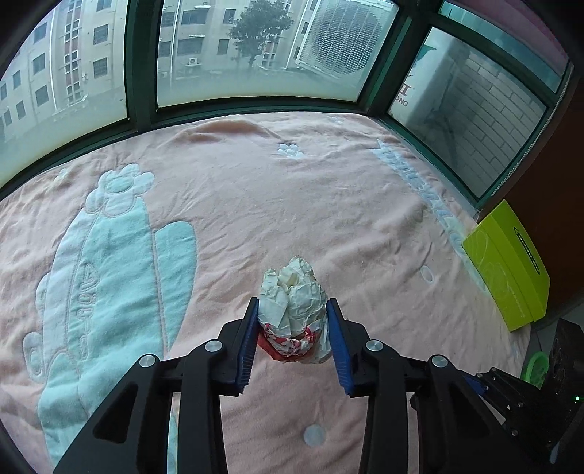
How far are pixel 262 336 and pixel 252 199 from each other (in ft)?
0.581

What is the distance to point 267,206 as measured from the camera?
0.251 m

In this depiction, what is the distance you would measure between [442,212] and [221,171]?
396 mm

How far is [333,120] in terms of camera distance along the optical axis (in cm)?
45.1

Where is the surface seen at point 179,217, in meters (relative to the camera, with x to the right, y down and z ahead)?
(-0.118, -0.032, 0.214)

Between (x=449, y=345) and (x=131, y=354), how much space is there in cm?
32.9

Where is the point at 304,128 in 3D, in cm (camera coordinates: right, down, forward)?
(2.6, -22.9, 38.5)

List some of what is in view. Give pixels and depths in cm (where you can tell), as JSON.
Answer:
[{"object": "surface beneath green-framed windows", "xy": [243, 182]}, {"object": "crumpled paper wad", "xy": [292, 310], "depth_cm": 10.6}, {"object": "lime-green box", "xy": [511, 270]}]

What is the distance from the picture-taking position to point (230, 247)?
211mm

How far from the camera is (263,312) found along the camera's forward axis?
4.27 inches

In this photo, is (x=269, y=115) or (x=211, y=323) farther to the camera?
(x=269, y=115)

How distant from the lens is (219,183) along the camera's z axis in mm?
254

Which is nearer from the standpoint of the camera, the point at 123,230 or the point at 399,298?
the point at 123,230

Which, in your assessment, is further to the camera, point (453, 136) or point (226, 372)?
point (453, 136)

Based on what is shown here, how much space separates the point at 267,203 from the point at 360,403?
22.8 centimetres

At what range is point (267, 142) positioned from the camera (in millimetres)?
328

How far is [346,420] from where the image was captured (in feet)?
0.471

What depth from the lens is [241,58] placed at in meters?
0.310
